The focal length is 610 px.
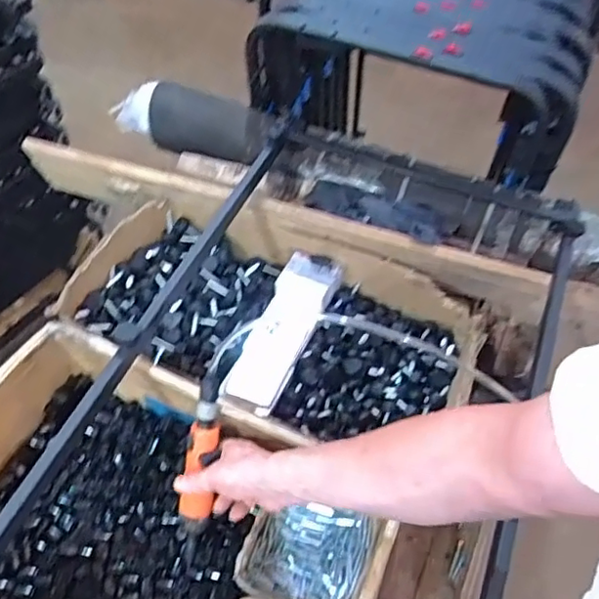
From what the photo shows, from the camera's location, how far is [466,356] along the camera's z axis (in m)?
0.880

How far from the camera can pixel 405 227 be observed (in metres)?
0.957

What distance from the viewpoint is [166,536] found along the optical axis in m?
0.781

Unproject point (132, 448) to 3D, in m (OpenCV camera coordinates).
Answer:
(-0.231, 0.206, 0.832)

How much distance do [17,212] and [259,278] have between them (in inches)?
41.08

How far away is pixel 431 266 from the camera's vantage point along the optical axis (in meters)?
0.951

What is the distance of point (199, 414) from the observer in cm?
73.8

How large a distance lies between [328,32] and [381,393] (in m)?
0.546

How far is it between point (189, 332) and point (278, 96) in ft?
1.910

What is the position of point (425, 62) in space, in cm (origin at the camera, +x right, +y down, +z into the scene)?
(17.9, -33.7, 87.9)

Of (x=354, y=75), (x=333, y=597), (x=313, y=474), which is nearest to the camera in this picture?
(x=313, y=474)

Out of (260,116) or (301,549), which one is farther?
(260,116)

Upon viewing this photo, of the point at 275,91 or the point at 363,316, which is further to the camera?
the point at 275,91

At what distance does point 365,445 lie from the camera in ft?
1.873

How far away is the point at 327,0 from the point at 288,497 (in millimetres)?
765

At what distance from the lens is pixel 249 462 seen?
2.177ft

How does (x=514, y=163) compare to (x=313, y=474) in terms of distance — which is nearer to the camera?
(x=313, y=474)

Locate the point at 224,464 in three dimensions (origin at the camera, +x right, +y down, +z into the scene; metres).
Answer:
(-0.085, 0.186, 0.679)

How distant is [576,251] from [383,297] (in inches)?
11.74

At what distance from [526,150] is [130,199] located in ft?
2.172

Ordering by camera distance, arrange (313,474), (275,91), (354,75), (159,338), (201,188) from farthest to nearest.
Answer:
(354,75) > (275,91) > (201,188) > (159,338) > (313,474)

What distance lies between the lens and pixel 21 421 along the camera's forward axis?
0.874 meters

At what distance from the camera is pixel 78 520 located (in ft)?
2.622
